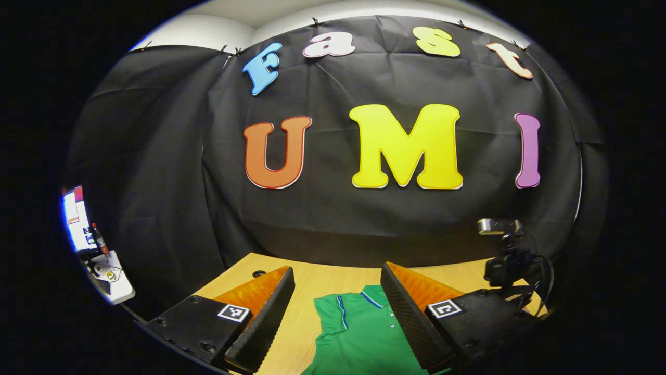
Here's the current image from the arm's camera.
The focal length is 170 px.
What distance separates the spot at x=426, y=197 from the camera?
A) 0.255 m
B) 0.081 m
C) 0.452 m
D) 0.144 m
C
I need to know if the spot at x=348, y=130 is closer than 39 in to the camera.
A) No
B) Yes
B
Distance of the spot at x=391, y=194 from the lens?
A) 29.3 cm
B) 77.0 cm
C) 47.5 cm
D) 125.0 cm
C
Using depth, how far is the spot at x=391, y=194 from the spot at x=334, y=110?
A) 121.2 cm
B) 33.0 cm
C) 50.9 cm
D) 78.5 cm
B
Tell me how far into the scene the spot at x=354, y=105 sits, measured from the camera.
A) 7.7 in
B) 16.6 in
B
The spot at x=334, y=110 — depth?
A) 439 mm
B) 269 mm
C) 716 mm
A
